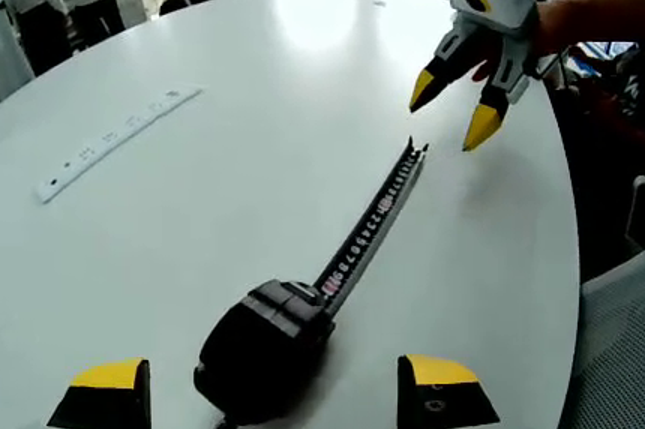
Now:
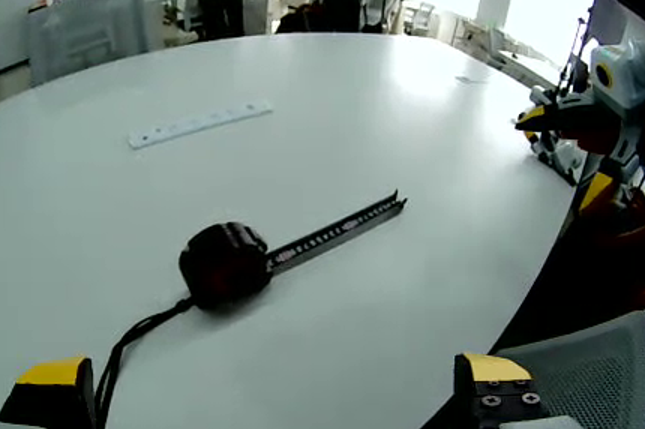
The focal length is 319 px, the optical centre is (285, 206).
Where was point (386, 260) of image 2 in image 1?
[444, 233]
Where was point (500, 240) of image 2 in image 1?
[525, 160]
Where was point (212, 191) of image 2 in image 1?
[169, 227]
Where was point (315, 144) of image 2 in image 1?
[274, 113]
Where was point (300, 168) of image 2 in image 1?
[273, 149]
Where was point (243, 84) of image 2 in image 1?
[150, 73]
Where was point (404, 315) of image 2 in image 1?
[498, 295]
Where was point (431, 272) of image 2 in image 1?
[493, 226]
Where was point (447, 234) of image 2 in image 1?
[480, 172]
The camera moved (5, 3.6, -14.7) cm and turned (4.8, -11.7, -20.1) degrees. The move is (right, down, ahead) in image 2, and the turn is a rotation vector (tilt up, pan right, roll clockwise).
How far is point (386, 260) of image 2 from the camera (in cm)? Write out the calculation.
Match in image 1: (444, 233)
Lens distortion: too large to triangulate
Depth by eye ≈ 37.4 cm
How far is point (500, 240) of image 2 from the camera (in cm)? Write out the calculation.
Match in image 1: (525, 160)
Lens distortion: too large to triangulate
Depth by eye ≈ 41.2 cm
